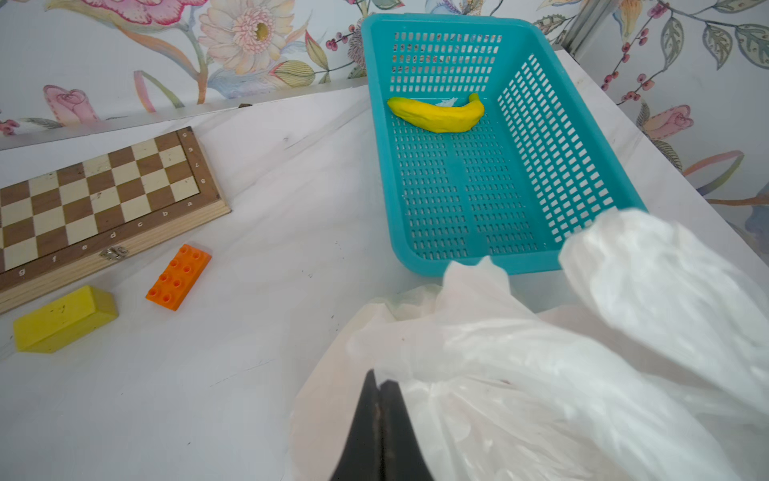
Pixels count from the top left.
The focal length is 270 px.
[request] To approach the yellow block at 62,319 from the side facing the orange brick at 179,277, do I come in from the left or right, in the camera view?
[reply] Right.
[request] Which gripper side, left or right, should face away from the orange brick at 179,277 for a sideways push, as the camera sees it?
[reply] Right.
[request] Which word, left or right, makes 'the yellow block at 62,319 is not to the ___ of the gripper' false from the camera's view?
[reply] Left.
